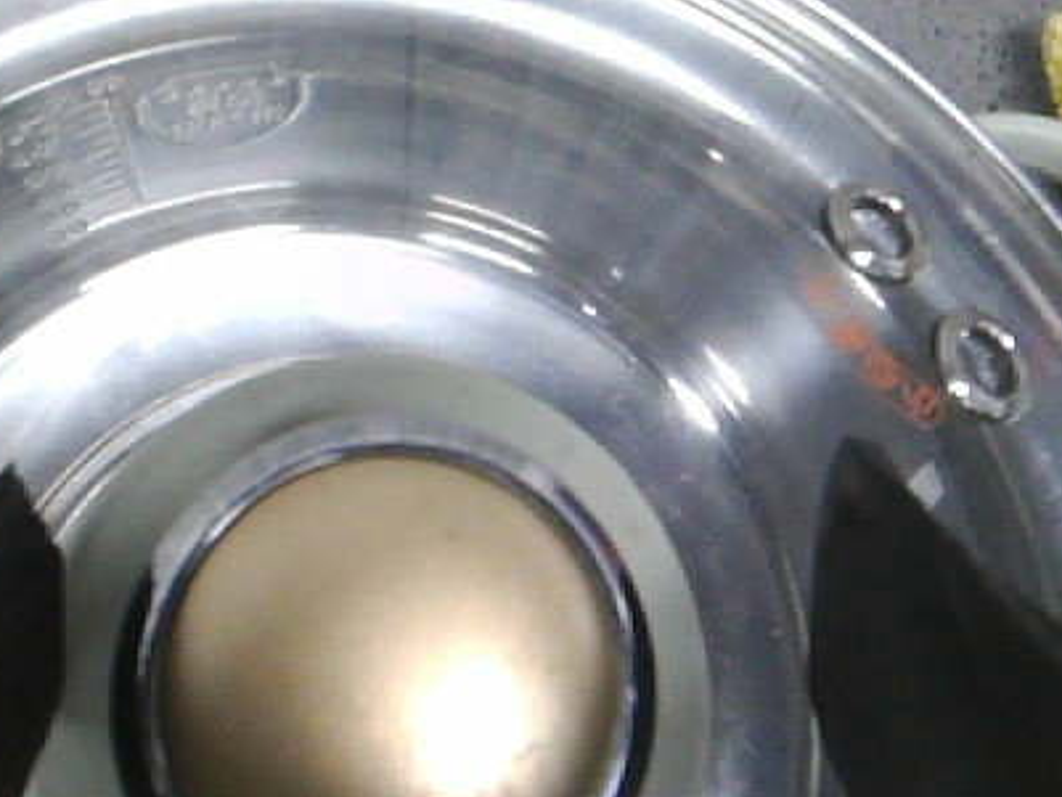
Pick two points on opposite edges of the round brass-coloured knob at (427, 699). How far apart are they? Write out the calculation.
Actual size ≈ 3.9 cm
Opposite edges: (159, 677), (626, 716)
Size in pixels = √((626 − 159)² + (716 − 677)²) = 469 px
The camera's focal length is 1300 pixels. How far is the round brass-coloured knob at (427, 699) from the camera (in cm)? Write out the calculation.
Distance from the camera = focal length × actual size / size in pixels = 1300 × 3.9 / 469 = 10.8 cm
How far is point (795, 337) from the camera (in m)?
0.21
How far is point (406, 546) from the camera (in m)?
0.11
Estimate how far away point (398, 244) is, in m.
0.23
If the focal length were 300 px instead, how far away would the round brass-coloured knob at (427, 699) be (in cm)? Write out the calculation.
Distance from the camera = focal length × actual size / size in pixels = 300 × 3.9 / 469 = 2.5 cm
